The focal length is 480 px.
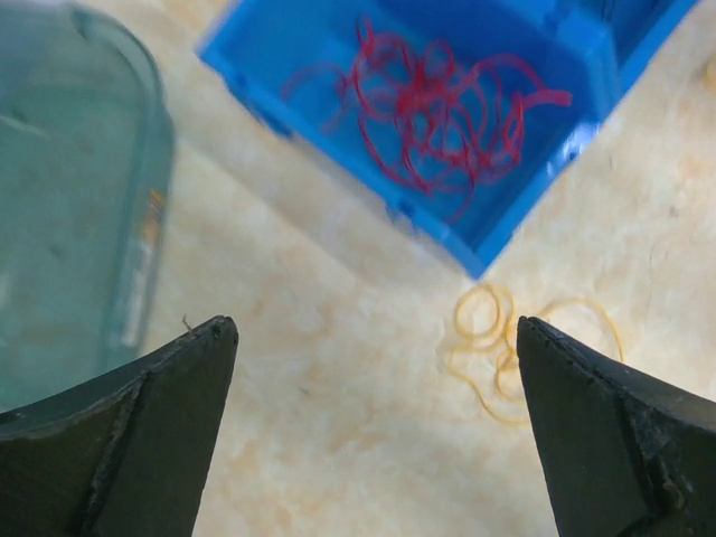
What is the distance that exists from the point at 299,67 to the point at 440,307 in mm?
233

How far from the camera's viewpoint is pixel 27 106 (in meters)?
0.455

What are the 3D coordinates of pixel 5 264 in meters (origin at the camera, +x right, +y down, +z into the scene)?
(-0.325, -0.004, 0.453)

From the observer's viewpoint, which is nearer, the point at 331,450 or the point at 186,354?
the point at 186,354

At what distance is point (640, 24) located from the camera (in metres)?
0.375

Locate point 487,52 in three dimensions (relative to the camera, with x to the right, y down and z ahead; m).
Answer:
(0.095, -0.159, 0.351)

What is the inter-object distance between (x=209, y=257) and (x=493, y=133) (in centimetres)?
26.3

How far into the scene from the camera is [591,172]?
384 millimetres

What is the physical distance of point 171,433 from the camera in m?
0.105

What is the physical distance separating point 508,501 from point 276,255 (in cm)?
27.9

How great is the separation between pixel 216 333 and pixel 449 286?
289 millimetres

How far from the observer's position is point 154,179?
390 mm

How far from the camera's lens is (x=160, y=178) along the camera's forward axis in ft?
1.334

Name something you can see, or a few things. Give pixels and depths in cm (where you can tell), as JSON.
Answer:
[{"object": "red cables", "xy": [441, 106]}, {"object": "blue bin", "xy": [519, 213], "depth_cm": 33.7}, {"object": "teal tub", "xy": [38, 203], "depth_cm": 45.0}]

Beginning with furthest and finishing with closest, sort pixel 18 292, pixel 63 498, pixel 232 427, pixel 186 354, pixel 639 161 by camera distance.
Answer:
pixel 18 292 > pixel 232 427 > pixel 639 161 > pixel 186 354 > pixel 63 498

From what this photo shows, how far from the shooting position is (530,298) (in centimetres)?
38.8

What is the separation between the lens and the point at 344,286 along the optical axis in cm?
40.9

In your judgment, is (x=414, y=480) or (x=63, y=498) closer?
(x=63, y=498)
